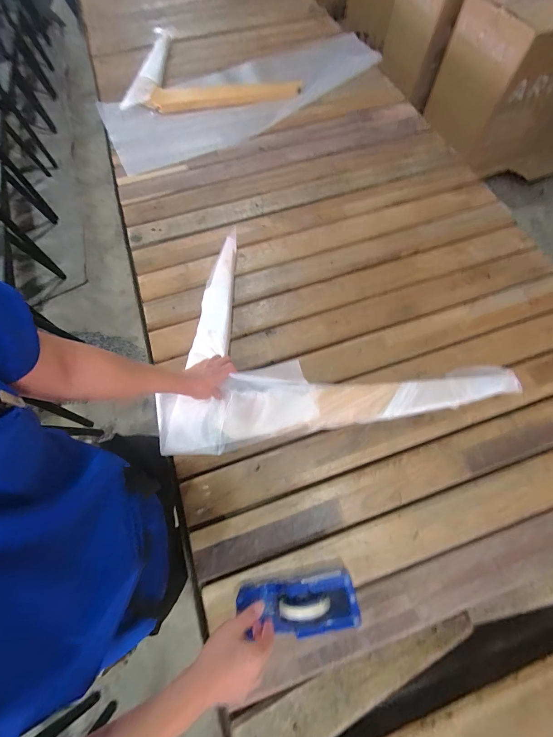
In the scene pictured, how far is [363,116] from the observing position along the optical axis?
4.016ft

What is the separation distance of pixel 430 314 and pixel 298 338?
384 mm

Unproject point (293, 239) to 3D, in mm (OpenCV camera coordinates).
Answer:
(55, -411, 972)

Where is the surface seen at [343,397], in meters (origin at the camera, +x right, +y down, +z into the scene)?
(0.155, 0.070, 0.701)

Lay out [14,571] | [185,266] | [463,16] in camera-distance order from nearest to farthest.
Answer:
[14,571] < [185,266] < [463,16]

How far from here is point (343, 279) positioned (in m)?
0.906

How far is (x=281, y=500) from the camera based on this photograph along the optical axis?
66.5cm

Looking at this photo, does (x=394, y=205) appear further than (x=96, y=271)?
No

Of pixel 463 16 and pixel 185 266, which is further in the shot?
pixel 463 16

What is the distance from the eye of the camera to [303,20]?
4.983 feet

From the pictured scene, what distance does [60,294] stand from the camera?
1.915 metres

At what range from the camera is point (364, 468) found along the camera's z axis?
0.673 m

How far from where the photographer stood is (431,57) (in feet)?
6.291

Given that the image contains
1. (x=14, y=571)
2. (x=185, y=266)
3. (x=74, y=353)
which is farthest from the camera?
(x=185, y=266)

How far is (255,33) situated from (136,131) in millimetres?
1121

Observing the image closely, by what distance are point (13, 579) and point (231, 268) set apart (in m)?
0.799

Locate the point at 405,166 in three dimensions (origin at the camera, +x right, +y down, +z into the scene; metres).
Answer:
(0.478, -0.748, 1.124)

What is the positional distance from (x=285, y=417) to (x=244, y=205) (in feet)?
2.537

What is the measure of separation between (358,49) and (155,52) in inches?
41.54

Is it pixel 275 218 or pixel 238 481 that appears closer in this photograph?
pixel 238 481

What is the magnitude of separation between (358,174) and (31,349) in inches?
46.01

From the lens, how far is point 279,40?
1.609m

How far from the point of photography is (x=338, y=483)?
0.669m
